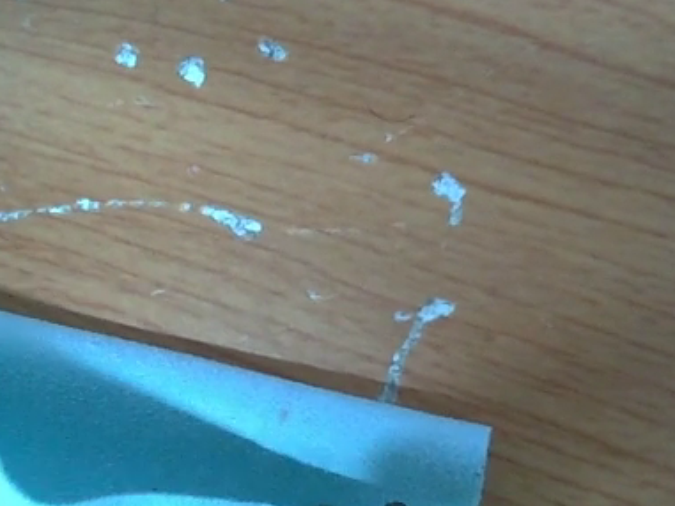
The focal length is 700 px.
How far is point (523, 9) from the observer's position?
0.098 meters

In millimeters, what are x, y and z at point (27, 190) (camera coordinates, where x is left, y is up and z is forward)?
(54, 11, 121)

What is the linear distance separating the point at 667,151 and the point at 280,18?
0.059 meters

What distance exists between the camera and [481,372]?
10.1 centimetres

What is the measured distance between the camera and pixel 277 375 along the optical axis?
11.0 centimetres

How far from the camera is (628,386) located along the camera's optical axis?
0.095m

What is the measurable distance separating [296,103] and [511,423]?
2.28 inches

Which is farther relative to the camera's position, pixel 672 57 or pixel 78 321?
pixel 78 321

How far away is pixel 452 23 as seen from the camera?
10.1 cm

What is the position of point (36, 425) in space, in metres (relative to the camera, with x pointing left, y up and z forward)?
(0.051, -0.029, 0.117)

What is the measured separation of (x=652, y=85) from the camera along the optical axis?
0.308 feet

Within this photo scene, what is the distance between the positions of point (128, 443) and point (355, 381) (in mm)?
39

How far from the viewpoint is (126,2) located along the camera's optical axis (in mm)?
115

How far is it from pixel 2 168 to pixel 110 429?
0.049 meters

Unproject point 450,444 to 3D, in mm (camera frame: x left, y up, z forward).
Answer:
(-17, -28, 100)

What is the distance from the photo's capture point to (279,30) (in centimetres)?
10.8

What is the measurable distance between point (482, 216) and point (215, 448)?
0.180 ft

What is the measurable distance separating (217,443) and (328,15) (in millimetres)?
68

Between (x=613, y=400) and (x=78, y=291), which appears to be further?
(x=78, y=291)

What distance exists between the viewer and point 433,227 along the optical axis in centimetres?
10.2
